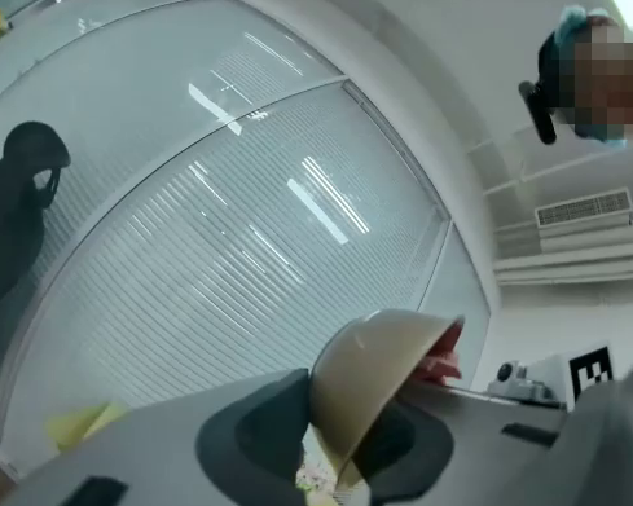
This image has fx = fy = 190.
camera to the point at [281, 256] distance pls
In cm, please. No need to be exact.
57
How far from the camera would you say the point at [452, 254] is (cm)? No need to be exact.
104
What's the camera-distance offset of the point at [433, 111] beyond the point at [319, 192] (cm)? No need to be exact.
64
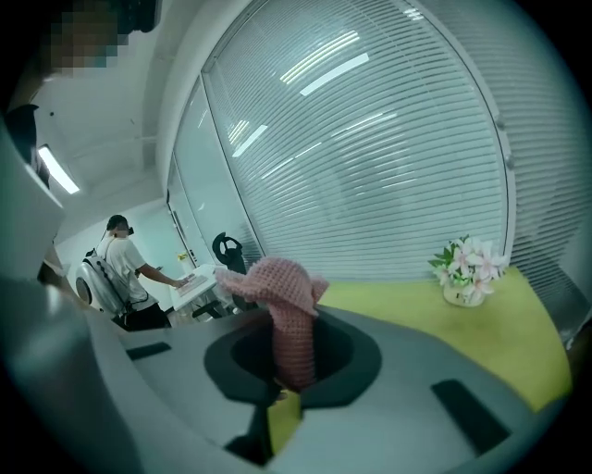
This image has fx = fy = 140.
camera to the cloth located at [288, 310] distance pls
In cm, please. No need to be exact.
8
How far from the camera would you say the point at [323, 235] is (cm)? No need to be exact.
55
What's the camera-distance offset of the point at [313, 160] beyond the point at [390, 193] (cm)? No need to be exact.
10
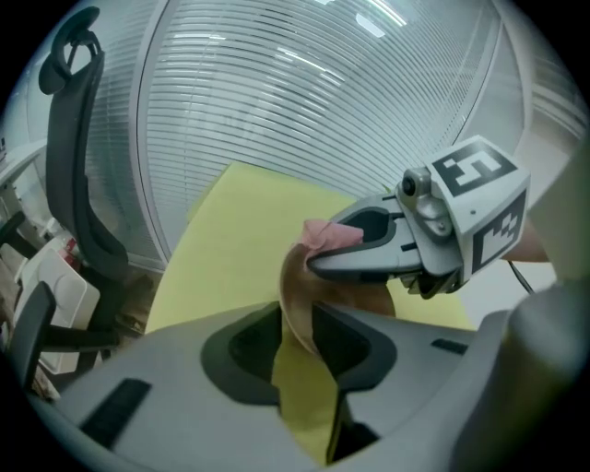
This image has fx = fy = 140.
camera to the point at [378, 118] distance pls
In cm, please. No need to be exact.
30
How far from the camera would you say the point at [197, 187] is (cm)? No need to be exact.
39
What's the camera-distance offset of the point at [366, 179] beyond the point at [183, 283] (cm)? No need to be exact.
34
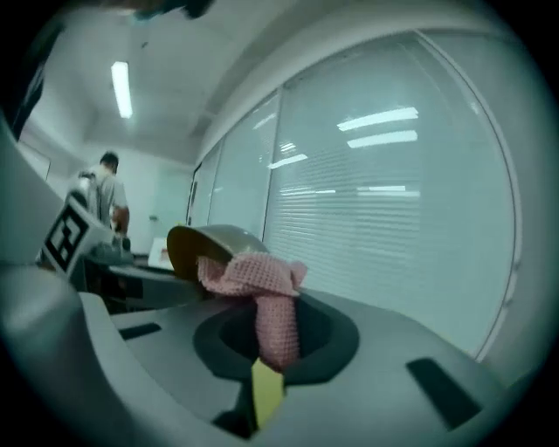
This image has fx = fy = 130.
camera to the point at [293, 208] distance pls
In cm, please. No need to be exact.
63
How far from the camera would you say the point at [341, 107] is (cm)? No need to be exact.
48
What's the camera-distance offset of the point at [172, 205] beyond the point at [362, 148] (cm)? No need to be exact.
210
